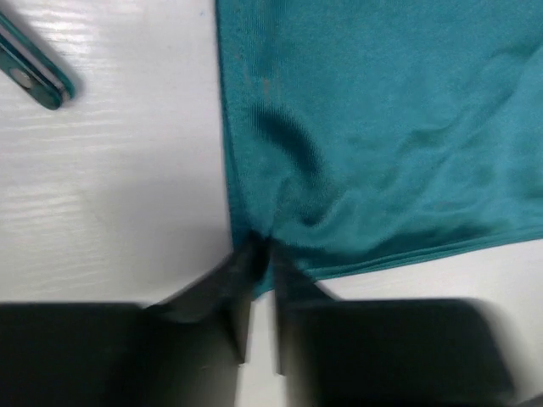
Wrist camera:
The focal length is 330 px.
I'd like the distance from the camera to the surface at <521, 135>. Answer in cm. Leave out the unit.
17.6
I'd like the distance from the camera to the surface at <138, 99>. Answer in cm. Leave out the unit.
11.4
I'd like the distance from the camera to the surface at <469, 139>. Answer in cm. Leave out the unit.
16.5
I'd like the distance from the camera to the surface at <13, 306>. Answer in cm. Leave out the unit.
3.4
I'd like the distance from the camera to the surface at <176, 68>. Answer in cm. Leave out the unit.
11.3
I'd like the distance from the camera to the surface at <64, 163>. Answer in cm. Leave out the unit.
11.5
